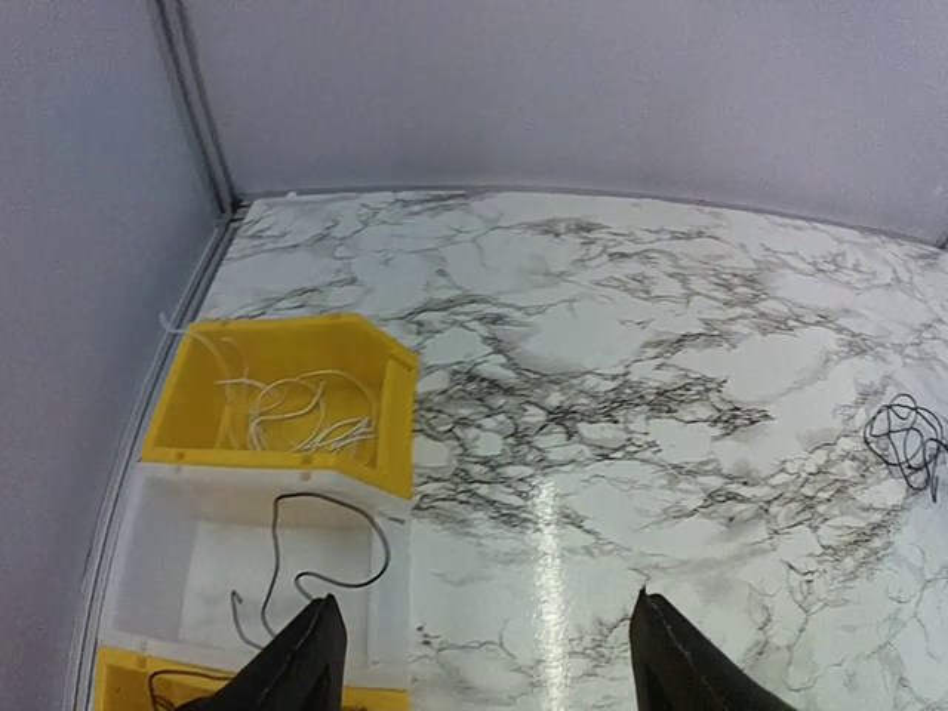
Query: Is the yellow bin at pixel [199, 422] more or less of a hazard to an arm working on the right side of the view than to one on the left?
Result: less
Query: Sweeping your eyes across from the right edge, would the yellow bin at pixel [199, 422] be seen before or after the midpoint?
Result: after
